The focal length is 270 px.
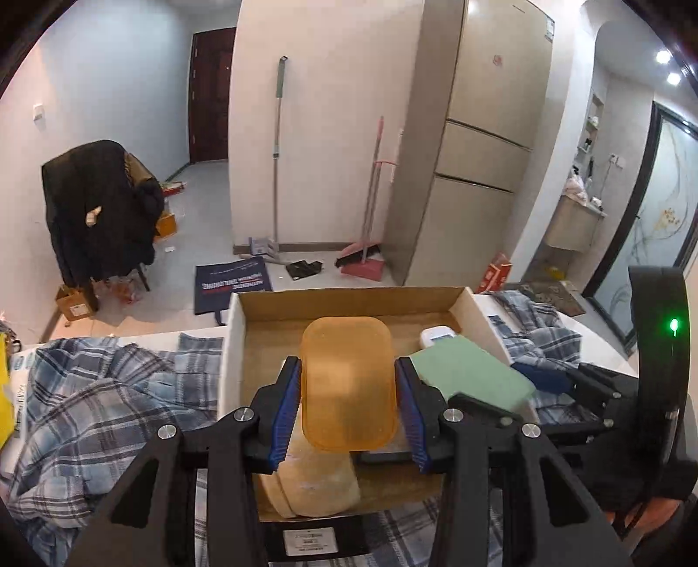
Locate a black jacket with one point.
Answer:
(109,182)

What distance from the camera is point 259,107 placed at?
1057 millimetres

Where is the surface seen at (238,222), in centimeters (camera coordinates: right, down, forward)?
(-66.1, -43.4, 147.4)

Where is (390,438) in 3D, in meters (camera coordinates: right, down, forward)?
(0.018, 0.064, 0.106)

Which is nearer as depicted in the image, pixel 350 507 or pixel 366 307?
pixel 350 507

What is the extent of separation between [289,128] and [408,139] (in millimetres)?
621

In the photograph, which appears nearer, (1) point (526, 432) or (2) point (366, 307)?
(1) point (526, 432)

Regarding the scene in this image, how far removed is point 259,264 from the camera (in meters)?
1.518

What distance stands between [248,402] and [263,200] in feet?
4.671

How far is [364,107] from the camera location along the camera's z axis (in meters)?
1.158

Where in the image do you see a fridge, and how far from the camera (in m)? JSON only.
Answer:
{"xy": [484, 166], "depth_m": 0.991}

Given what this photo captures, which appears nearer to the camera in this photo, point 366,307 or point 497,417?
point 497,417

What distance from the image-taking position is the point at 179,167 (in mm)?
2873

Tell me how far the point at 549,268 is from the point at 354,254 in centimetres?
204.6

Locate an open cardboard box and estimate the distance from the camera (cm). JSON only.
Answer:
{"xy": [349, 301], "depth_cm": 25.6}

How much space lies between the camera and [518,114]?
32.04 inches

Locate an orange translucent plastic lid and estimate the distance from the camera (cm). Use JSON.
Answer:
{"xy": [349, 384], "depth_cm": 11.1}

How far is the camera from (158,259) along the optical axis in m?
1.463

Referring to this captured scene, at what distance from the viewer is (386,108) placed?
1172 mm

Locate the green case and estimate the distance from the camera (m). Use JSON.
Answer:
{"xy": [471, 371], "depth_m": 0.185}

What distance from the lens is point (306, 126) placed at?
3.875ft

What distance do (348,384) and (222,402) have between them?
0.316 ft
